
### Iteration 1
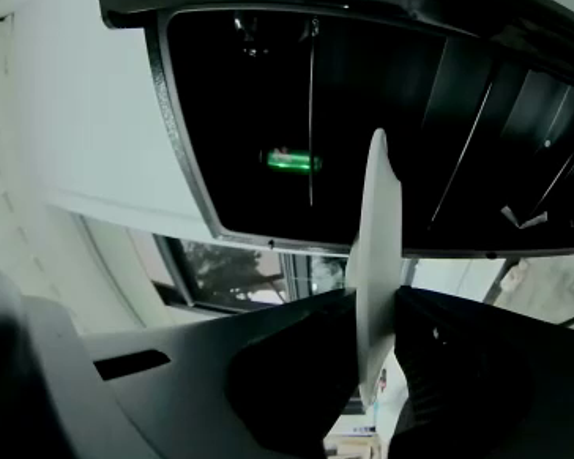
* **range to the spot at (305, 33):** 0.194 m
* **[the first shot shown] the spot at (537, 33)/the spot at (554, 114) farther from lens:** the spot at (554, 114)
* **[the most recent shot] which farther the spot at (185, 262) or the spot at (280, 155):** the spot at (185, 262)

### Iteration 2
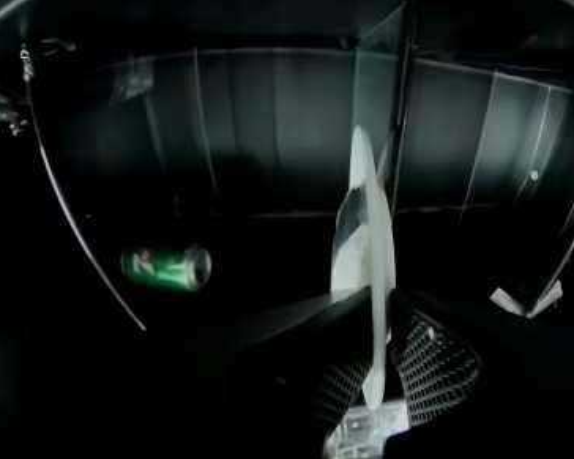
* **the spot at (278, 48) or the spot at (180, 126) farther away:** the spot at (180, 126)
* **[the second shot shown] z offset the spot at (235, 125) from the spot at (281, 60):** 0.071 m
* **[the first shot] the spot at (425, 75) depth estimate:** 0.334 m
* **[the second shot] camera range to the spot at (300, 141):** 0.360 m
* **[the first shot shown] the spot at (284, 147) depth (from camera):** 0.417 m
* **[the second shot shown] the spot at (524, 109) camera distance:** 0.231 m
